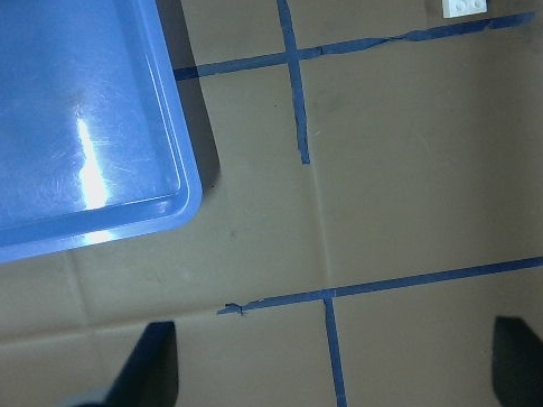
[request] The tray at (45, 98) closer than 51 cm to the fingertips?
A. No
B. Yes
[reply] B.
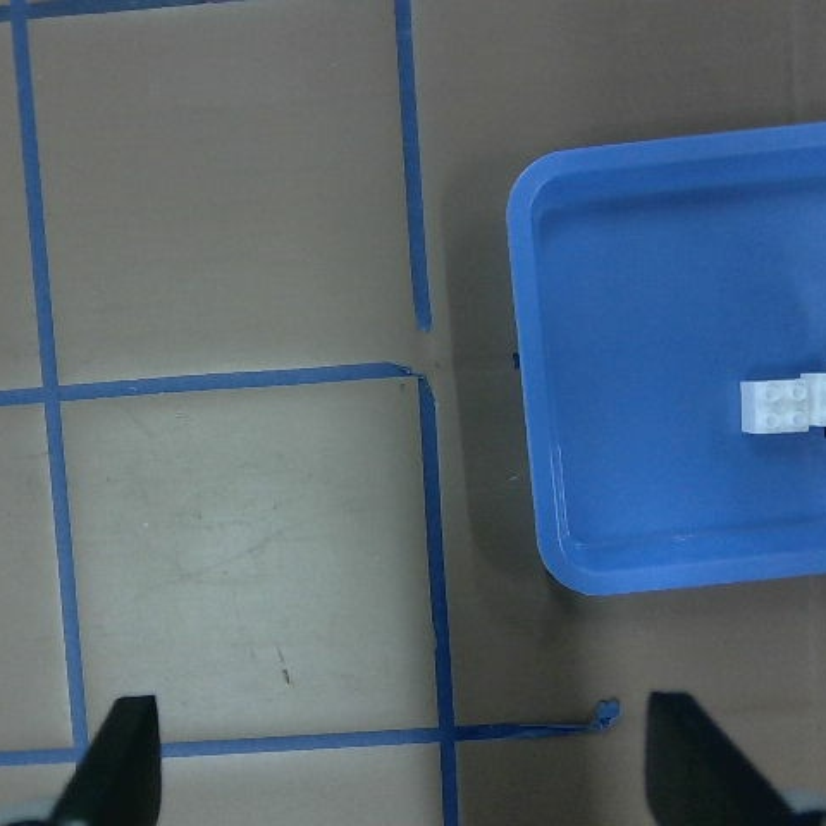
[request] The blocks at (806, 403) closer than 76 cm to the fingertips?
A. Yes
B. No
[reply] A.
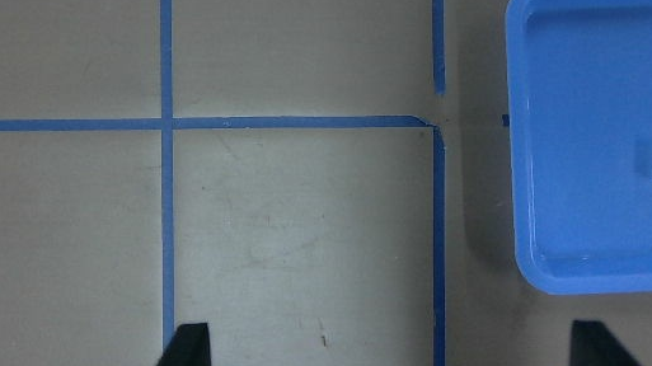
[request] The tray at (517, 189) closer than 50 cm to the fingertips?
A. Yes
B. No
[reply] A.
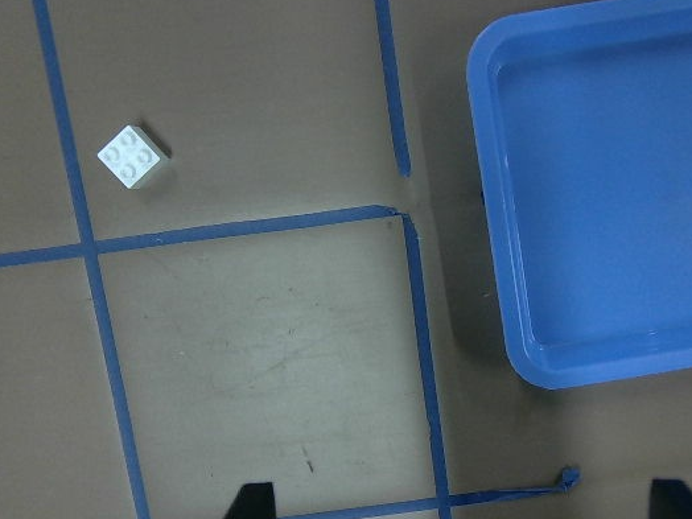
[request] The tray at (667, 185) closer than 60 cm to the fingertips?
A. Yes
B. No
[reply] A.
